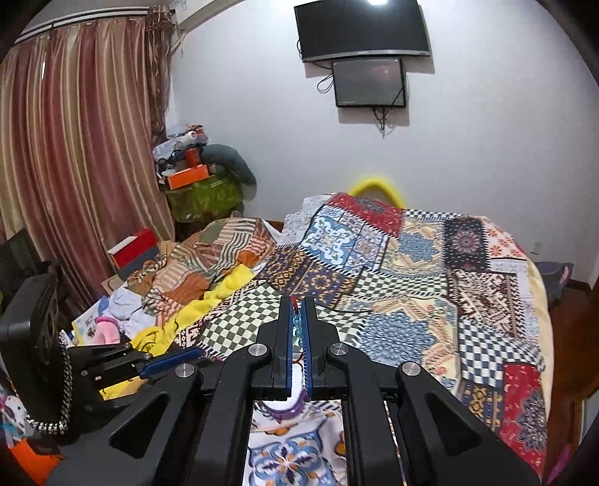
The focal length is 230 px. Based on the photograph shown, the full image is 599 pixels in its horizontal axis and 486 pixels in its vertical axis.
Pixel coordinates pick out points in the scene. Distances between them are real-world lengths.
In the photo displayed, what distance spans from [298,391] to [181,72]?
2.356 metres

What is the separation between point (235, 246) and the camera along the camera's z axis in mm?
1028

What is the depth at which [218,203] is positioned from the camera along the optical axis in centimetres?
158.3

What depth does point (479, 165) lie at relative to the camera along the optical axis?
0.905m

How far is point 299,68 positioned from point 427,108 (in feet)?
2.598

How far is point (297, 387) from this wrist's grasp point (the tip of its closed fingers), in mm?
202

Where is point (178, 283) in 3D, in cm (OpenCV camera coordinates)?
(-42.2, 13.5, 78.0)

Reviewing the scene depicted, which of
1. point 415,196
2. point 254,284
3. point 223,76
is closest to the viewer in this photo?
point 254,284

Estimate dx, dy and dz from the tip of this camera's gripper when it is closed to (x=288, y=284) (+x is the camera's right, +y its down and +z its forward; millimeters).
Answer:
(-7, 43, 370)

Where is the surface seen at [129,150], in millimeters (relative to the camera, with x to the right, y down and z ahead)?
(-1242, -745, 1340)

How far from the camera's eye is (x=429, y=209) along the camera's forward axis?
1.200 m

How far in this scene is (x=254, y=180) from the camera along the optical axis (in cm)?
170.2

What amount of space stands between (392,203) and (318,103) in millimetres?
755

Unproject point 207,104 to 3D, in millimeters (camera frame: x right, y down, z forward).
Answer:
(-680, -1161, 1525)

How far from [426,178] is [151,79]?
2.260 m

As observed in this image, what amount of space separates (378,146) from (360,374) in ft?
4.444

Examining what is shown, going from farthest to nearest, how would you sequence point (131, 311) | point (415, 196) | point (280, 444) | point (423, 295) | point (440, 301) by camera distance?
point (415, 196) > point (131, 311) > point (423, 295) > point (440, 301) > point (280, 444)

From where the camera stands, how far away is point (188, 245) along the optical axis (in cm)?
109.3

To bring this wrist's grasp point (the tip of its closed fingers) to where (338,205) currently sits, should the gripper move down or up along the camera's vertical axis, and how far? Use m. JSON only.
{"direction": "up", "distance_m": 0.162}

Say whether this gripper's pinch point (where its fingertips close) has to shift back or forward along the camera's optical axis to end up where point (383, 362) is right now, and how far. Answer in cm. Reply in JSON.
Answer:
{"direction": "forward", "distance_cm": 15.4}

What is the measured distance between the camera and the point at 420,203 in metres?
1.214

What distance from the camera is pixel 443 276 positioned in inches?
16.90

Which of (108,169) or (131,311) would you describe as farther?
(108,169)

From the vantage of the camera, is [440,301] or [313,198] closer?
[440,301]

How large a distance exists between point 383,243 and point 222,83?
1648 mm

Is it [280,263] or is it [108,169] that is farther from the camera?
[108,169]

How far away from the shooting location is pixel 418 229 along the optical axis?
2.139ft
